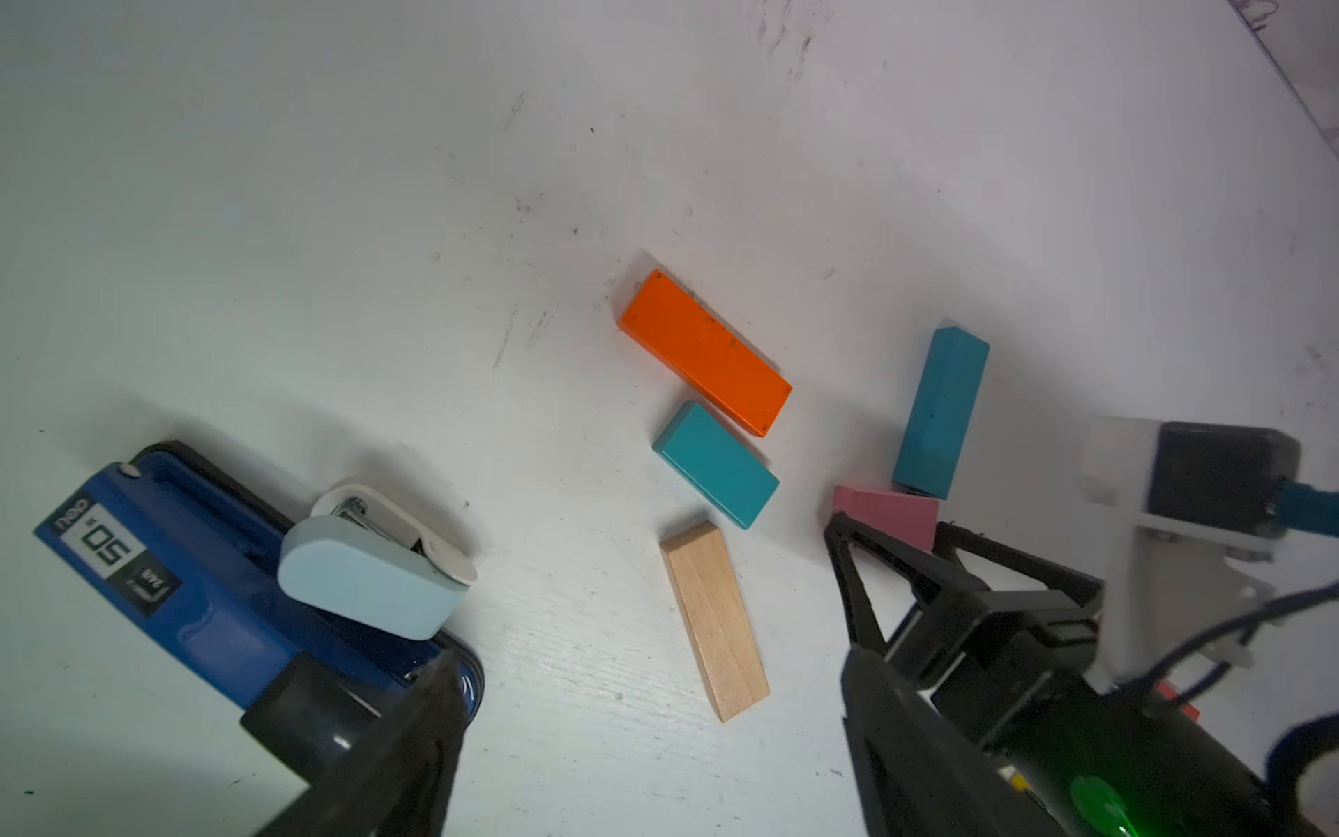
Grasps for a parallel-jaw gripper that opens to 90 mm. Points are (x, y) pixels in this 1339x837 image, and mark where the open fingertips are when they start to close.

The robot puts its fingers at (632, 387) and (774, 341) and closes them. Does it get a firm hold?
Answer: Yes

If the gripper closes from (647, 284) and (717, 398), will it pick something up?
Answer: No

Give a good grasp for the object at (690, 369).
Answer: [[639, 387], [762, 333]]

